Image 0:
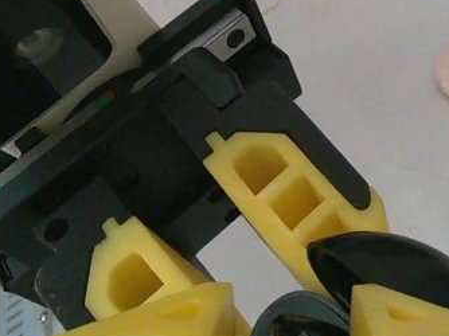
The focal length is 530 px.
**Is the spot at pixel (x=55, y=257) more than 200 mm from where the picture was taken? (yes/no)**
no

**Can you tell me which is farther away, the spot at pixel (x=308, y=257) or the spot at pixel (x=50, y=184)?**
the spot at pixel (x=50, y=184)

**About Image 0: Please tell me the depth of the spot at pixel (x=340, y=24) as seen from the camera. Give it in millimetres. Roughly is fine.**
roughly 431 mm

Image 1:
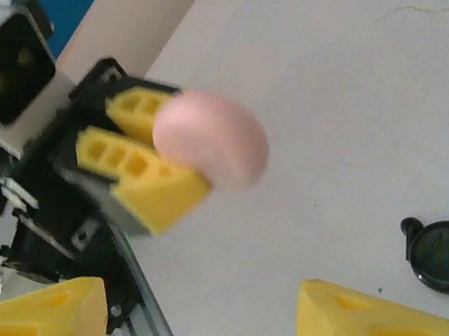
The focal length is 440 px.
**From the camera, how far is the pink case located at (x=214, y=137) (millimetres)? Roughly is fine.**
roughly 157 mm

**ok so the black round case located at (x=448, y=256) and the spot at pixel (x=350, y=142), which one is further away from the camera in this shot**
the spot at pixel (x=350, y=142)

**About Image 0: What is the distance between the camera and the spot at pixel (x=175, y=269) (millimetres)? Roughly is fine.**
roughly 117 mm

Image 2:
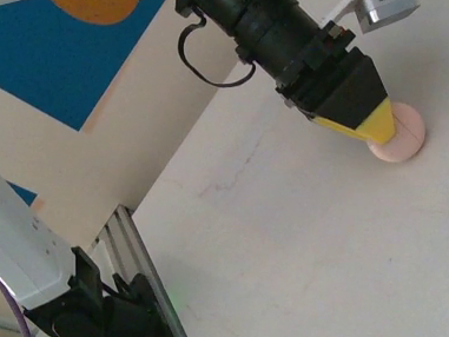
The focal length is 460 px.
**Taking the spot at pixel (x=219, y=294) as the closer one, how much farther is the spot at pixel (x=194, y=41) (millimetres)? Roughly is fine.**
roughly 289 mm

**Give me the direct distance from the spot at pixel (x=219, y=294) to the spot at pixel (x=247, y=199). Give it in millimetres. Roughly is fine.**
roughly 114 mm

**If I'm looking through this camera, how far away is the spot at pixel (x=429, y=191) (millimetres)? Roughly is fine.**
roughly 355 mm

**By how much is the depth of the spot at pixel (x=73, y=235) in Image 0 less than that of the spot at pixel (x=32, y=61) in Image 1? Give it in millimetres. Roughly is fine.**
63 mm

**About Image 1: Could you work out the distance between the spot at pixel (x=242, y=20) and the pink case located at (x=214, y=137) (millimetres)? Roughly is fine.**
roughly 502 mm

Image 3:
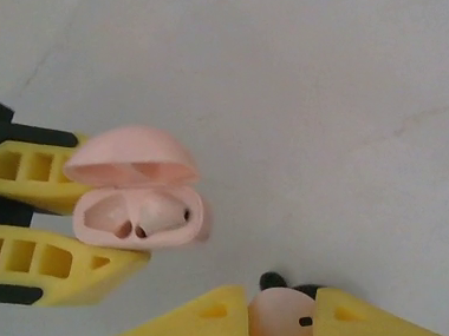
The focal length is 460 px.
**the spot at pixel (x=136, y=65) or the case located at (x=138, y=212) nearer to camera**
the case located at (x=138, y=212)

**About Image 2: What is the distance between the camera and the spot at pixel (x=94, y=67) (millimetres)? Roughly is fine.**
roughly 739 mm

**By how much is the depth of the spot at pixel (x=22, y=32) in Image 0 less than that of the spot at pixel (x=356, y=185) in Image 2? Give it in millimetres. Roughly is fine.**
330 mm

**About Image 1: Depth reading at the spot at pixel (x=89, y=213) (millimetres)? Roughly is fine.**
roughly 224 mm

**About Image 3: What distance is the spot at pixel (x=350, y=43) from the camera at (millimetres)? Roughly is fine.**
roughly 284 mm

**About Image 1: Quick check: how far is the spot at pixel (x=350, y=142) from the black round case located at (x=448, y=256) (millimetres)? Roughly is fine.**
roughly 141 mm

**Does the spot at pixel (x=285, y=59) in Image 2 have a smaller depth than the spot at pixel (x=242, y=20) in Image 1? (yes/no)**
yes

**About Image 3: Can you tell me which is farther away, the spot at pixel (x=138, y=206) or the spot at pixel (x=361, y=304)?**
the spot at pixel (x=138, y=206)

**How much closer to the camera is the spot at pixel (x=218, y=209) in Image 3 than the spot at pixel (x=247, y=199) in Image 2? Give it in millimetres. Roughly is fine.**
246 mm

